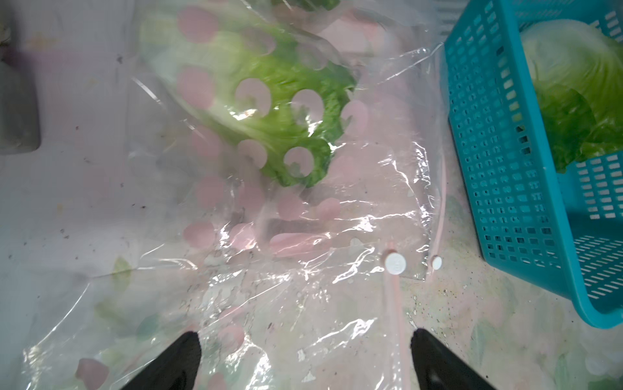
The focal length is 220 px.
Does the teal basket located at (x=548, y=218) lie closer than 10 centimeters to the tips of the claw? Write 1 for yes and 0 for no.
0
